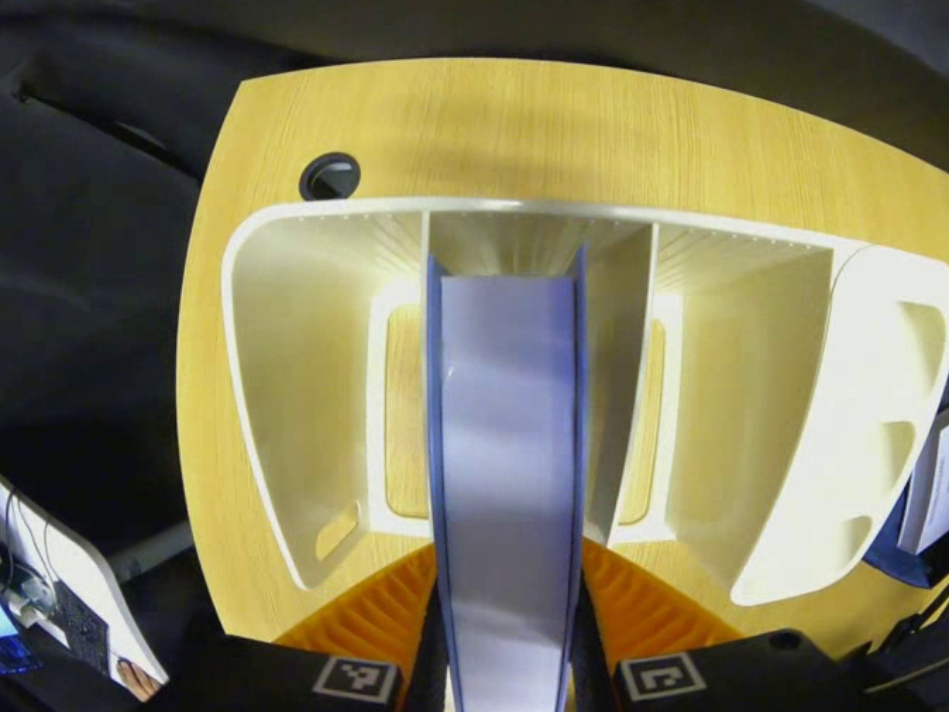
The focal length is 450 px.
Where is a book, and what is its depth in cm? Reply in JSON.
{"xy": [508, 465], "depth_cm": 11.5}
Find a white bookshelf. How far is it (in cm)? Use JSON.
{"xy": [292, 409], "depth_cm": 21.0}
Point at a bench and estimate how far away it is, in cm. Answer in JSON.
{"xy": [490, 127], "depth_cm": 30.9}
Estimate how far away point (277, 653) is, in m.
0.06
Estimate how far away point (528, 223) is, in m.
0.15
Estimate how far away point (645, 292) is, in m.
0.15
